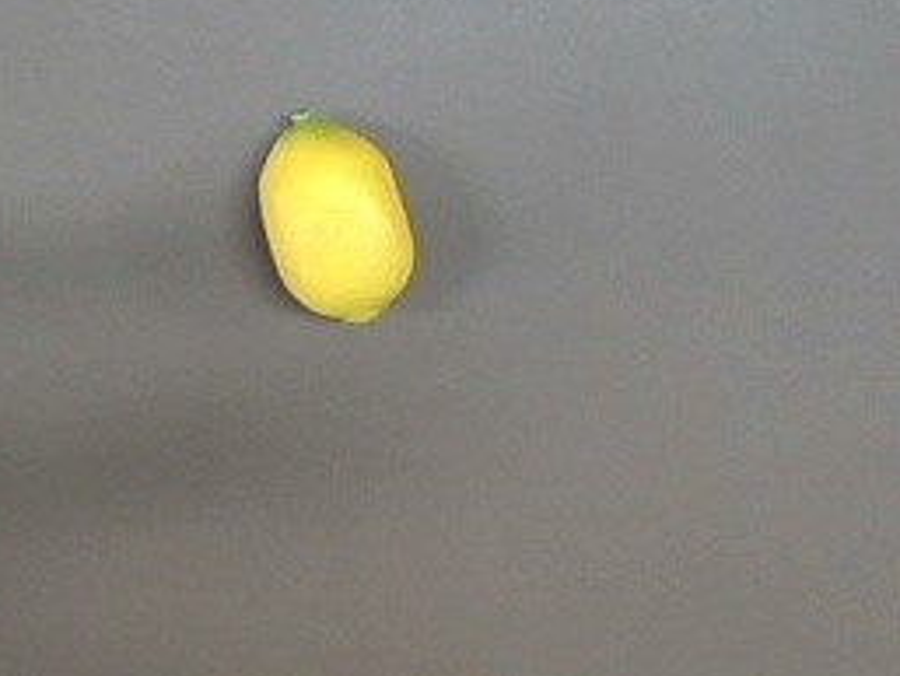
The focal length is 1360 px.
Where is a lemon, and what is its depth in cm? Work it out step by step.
Pixel: (334, 218)
Edges: (298, 112), (367, 318)
Span in pixels = sqrt((367 - 298)^2 + (318 - 112)^2) = 217 px
Physical span ≈ 9.3 cm
Depth = focal length * physical span / span in pixels = 1360 * 9.3 / 217 = 58.3 cm
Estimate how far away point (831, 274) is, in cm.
61.2
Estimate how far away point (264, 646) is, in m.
0.646
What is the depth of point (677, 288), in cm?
61.4
